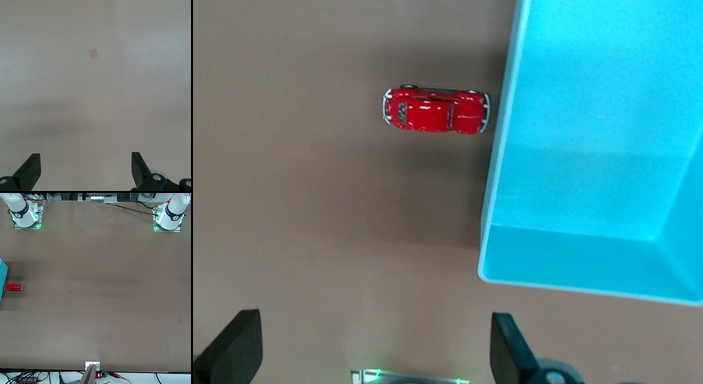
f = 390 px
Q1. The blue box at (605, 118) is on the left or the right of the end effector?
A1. Right

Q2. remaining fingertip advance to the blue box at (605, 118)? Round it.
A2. Approx. 28 centimeters

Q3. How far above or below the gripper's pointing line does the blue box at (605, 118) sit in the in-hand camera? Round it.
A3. 10 centimeters up

